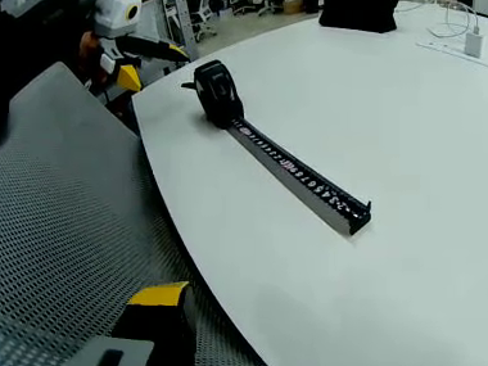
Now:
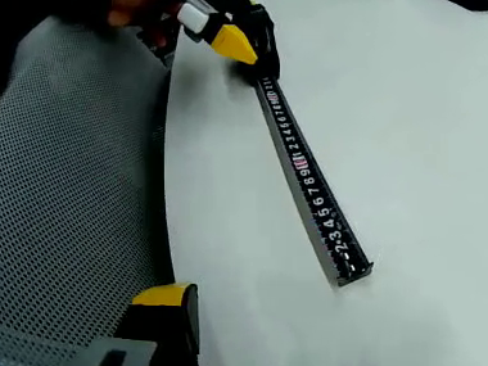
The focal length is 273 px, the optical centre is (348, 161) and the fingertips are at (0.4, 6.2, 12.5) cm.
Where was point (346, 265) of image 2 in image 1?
[350, 215]
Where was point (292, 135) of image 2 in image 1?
[273, 150]
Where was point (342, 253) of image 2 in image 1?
[343, 209]
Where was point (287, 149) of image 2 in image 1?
[273, 159]
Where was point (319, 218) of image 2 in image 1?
[317, 194]
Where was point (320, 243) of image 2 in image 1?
[323, 212]
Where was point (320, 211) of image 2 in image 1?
[316, 189]
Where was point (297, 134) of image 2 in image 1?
[276, 148]
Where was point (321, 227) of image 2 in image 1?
[322, 198]
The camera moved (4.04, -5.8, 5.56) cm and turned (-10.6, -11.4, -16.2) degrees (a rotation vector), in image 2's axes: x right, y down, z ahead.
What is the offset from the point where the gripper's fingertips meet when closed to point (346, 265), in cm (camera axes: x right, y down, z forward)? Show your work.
Match in image 1: (350, 215)
Lens distortion: small
Without the rotation = (350, 215) rotated by (10.6, 11.4, 16.2) degrees = (396, 171)
Disparity in y = 171 - 265 = -94 px
Pixels from centre = 171 - 161 = 10 px
Depth = (focal length × move down - pixels from centre × move ahead) / disparity = (273 × (-5.8) - 10 × 5.56) / (-94) = (-1583.4 - 55.6) / (-94) = -1639 / (-94) = 17.4 cm
Right of the camera ≈ -0.1 cm
Down from the camera ≈ 7.0 cm
From the fingertips = (right, down, depth) - fingertips = (-0.1, 7.0, 17.4) - (0.4, 6.2, 12.5) = (-0.5, 0.8, 4.9) cm
Is that point where the fingertips would close? no
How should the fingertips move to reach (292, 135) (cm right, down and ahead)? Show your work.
Match in image 1: (273, 150)
Lens distortion: small
Without the rotation = (273, 150) rotated by (10.6, 11.4, 16.2) degrees = (340, 87)
Disparity in x = 340 - 292 = 48 px
Pixels from centre = 340 - 348 = -8 px
Depth = (focal length × move right - pixels from centre × move ahead) / disparity = (273 × 4.04 - (-8) × 5.56) / 48 = (1102.92 - (-44.48)) / 48 = 1147.4 / 48 = 23.9 cm
Right of the camera = (x - centre x) × depth / focal length = (292 - 348) × 23.9 / 273 = -4.9 cm
Down from the camera = (y - centre y) × depth / focal length = (135 - 161) × 23.9 / 273 = -2.3 cm
From the fingertips = (right, down, depth) - fingertips = (-4.9, -2.3, 23.9) - (0.4, 6.2, 12.5) = (-5.3, -8.5, 11.4) cm
Is that point where the fingertips would close? no
